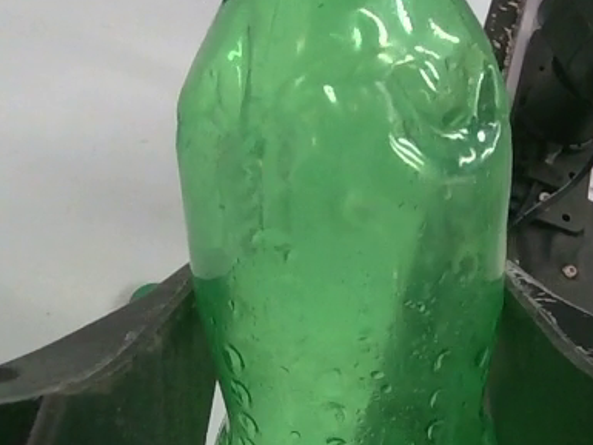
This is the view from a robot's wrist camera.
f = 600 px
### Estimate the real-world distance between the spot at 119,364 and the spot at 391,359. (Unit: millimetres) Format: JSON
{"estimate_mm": 49}

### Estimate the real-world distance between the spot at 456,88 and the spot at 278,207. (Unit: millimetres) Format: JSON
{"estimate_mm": 36}

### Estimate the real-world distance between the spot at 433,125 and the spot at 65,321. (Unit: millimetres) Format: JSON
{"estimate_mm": 332}

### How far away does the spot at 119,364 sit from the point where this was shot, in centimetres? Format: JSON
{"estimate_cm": 8.5}

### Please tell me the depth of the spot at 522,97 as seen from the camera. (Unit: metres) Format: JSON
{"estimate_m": 0.463}

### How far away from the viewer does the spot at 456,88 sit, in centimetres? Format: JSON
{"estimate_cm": 9.8}

